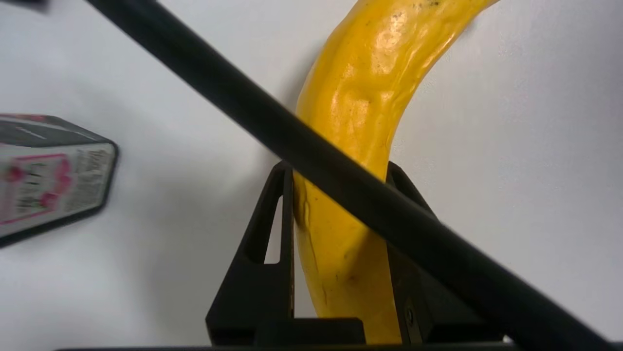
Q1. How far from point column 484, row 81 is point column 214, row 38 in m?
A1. 0.128

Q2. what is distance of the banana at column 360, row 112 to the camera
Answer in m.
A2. 0.105

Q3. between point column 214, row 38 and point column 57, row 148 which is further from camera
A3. point column 214, row 38

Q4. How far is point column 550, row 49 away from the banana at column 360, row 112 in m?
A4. 0.099

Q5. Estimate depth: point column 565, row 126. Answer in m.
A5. 0.139

